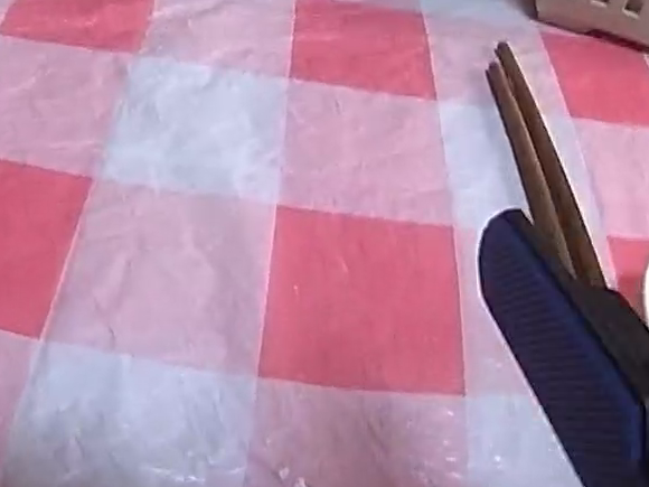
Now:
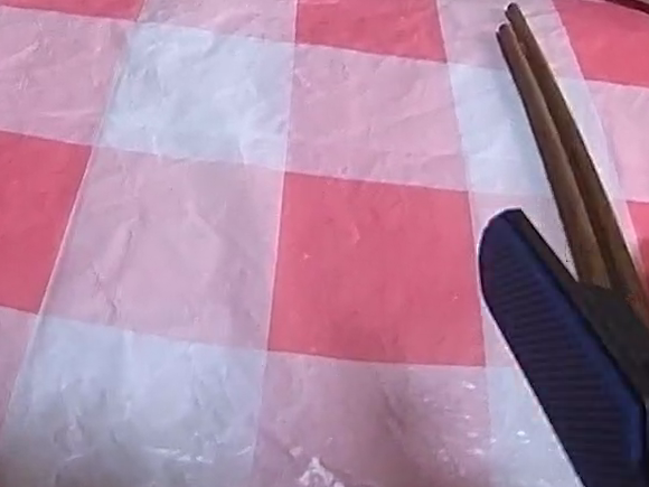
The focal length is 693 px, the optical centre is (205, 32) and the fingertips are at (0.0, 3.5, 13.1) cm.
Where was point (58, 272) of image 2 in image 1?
[60, 298]
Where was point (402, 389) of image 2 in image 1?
[385, 415]
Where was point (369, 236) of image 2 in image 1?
[357, 269]
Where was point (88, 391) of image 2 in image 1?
[87, 412]
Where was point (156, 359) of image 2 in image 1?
[151, 383]
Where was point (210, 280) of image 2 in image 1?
[206, 307]
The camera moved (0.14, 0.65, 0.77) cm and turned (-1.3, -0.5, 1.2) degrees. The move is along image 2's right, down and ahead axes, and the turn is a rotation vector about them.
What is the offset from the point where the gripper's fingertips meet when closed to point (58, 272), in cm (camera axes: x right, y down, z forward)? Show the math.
Match in image 1: (60, 298)
Lens distortion: too large to triangulate
Depth by eye ≈ 16.7 cm
Right of the camera ≈ -3.8 cm
Down from the camera ≈ 6.2 cm
From the fingertips = (right, down, depth) - fingertips = (-3.8, 6.2, 16.7) - (0.0, 3.5, 13.1) = (-3.8, 2.7, 3.6) cm
Is that point where the fingertips would close? no
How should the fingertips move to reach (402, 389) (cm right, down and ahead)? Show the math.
Match in image 1: (385, 415)
Lens distortion: too large to triangulate
Depth by eye ≈ 14.4 cm
Right of the camera ≈ 4.7 cm
Down from the camera ≈ 8.5 cm
From the fingertips = (right, down, depth) - fingertips = (4.7, 8.5, 14.4) - (0.0, 3.5, 13.1) = (4.7, 5.0, 1.3) cm
Is that point where the fingertips would close? no
